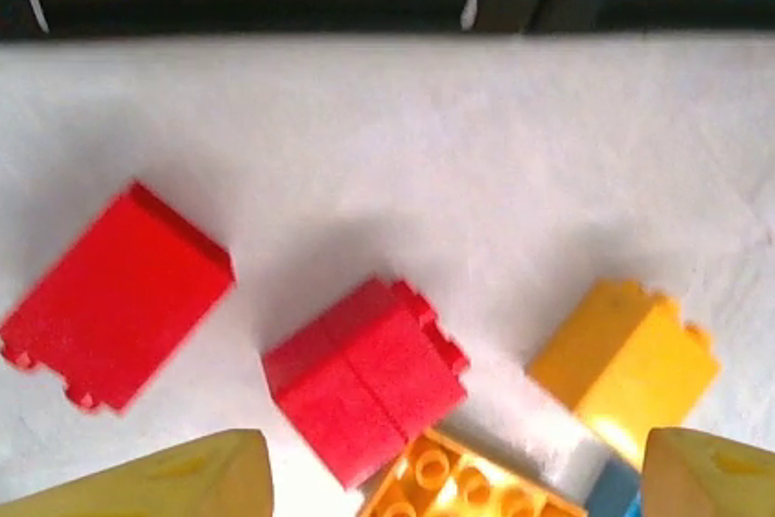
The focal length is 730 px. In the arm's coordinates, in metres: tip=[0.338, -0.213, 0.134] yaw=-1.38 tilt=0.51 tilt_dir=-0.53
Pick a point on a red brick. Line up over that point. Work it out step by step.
Red brick: pixel (365, 378)
Spot straight below the gripper: (308, 295)
Gap right in the image ≈ 0.009 m
Gap up in the image ≈ -0.014 m
Image right, in the arm's axes = (cos(yaw), sin(yaw)) = (cos(-1.38), sin(-1.38)) = (0.190, -0.982)
Image up, in the arm's axes = (-sin(yaw), cos(yaw)) = (0.982, 0.190)
Move = gap right × image right + gap up × image up = 0.009 × (0.190, -0.982) + (-0.014) × (0.982, 0.190) = (-0.012, -0.011) m
New position = tip + move = (0.338, -0.213) + (-0.012, -0.011) = (0.326, -0.224) m
Length of the move = √((-0.012)² + (-0.011)²) = 0.016 m
Lined up before moving (within 0.02 m)? 0.016 < 0.02, so yes
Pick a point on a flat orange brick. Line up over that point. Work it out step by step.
Flat orange brick: pixel (472, 516)
Spot straight below the gripper: (308, 295)
Gap right in the image ≈ 0.041 m
Gap up in the image ≈ -0.062 m
Image right, in the arm's axes = (cos(yaw), sin(yaw)) = (cos(-1.38), sin(-1.38)) = (0.190, -0.982)
Image up, in the arm's axes = (-sin(yaw), cos(yaw)) = (0.982, 0.190)
Move = gap right × image right + gap up × image up = 0.041 × (0.190, -0.982) + (-0.062) × (0.982, 0.190) = (-0.053, -0.052) m
New position = tip + move = (0.338, -0.213) + (-0.053, -0.052) = (0.285, -0.265) m
Length of the move = √((-0.053)² + (-0.052)²) = 0.074 m
Lined up before moving (within 0.02 m)? 0.074 ≥ 0.02, so no
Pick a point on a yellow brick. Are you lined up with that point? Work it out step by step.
Yellow brick: pixel (626, 359)
Spot straight below the gripper: (308, 295)
Gap right in the image ≈ 0.081 m
Gap up in the image ≈ -0.018 m
Image right, in the arm's axes = (cos(yaw), sin(yaw)) = (cos(-1.38), sin(-1.38)) = (0.190, -0.982)
Image up, in the arm's axes = (-sin(yaw), cos(yaw)) = (0.982, 0.190)
Move = gap right × image right + gap up × image up = 0.081 × (0.190, -0.982) + (-0.018) × (0.982, 0.190) = (-0.002, -0.083) m
New position = tip + move = (0.338, -0.213) + (-0.002, -0.083) = (0.336, -0.296) m
Length of the move = √((-0.002)² + (-0.083)²) = 0.083 m
Lined up (within 0.02 m)? 0.083 ≥ 0.02, so no
